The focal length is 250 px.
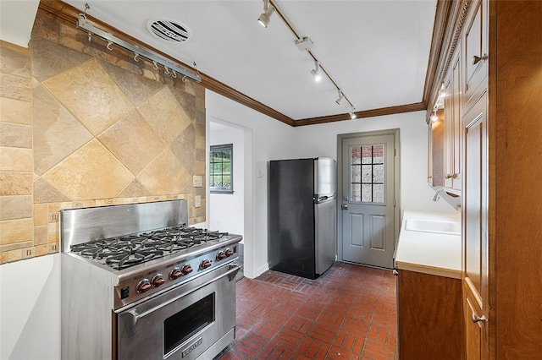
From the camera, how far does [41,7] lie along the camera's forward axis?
1488 millimetres

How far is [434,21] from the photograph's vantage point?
1.69m

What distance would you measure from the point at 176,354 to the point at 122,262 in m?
0.74

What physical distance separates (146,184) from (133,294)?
99 cm

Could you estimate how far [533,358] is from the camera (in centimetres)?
85

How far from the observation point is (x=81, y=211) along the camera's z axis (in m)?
1.68

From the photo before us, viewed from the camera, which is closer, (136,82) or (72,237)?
(72,237)

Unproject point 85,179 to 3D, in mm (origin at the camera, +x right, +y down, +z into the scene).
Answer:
(-1253, -3, 1716)

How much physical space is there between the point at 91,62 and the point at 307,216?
9.14ft

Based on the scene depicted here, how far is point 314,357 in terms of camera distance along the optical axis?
1.99 metres

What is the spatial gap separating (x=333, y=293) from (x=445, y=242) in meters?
1.53

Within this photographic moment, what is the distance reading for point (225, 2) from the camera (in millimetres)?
1491

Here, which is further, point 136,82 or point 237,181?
point 237,181

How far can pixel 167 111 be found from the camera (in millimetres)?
2250

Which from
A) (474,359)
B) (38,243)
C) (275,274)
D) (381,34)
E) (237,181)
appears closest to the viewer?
(474,359)

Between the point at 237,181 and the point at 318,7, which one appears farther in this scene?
the point at 237,181

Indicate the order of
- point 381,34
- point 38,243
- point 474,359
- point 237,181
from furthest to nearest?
point 237,181, point 381,34, point 38,243, point 474,359

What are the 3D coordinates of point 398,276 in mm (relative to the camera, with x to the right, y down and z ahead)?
(809, 615, 1607)

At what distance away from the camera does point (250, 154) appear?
3.48 m

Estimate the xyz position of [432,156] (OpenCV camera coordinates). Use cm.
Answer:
(178, -26, 280)

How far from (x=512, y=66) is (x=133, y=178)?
7.36ft

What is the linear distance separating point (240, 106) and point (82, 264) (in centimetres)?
236

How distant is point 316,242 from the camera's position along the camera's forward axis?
3430mm
